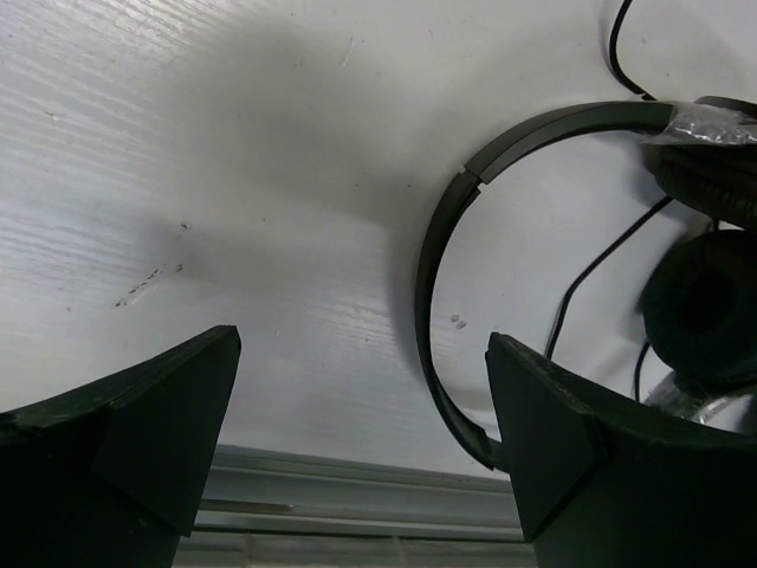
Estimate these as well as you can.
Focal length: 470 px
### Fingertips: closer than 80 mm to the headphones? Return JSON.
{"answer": false}

